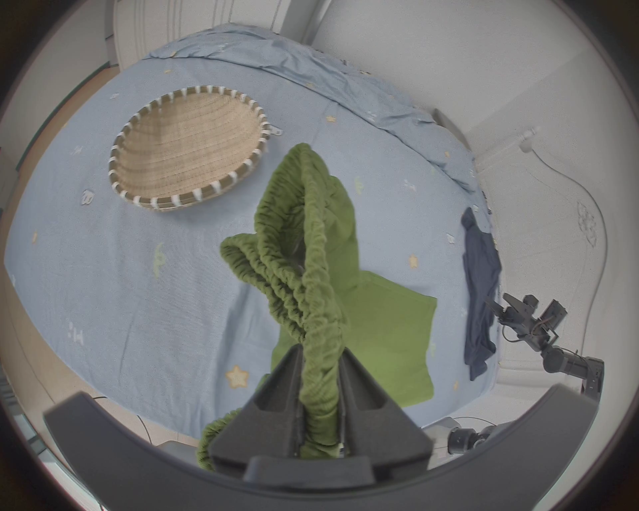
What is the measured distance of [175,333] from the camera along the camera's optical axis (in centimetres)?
19.4

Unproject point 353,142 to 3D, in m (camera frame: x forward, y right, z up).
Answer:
(0.421, 0.096, 0.316)

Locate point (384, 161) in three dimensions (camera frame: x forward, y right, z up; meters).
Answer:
(0.448, 0.192, 0.276)

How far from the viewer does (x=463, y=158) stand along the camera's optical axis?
610mm

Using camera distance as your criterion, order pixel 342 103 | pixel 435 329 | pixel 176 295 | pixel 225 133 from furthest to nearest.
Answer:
1. pixel 342 103
2. pixel 435 329
3. pixel 225 133
4. pixel 176 295

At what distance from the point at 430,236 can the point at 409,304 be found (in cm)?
23.7

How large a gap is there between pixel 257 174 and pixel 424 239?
440mm

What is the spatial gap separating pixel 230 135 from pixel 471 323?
84.2cm

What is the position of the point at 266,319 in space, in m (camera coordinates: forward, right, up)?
(0.249, -0.082, -0.098)

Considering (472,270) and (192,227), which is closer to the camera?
(192,227)

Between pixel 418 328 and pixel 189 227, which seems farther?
pixel 418 328

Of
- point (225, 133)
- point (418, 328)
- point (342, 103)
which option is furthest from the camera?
point (342, 103)

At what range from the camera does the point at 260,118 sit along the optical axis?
0.796 feet

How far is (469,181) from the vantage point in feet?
2.000

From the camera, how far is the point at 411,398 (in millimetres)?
258

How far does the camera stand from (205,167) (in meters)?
0.263

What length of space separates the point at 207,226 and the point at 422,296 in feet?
1.490

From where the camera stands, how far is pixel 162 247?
0.211m

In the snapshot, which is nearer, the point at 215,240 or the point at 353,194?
the point at 215,240

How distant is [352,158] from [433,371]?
596 mm

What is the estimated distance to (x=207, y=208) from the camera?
0.817 ft

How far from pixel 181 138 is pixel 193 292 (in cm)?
30.9

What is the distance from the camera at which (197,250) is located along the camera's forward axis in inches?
9.13
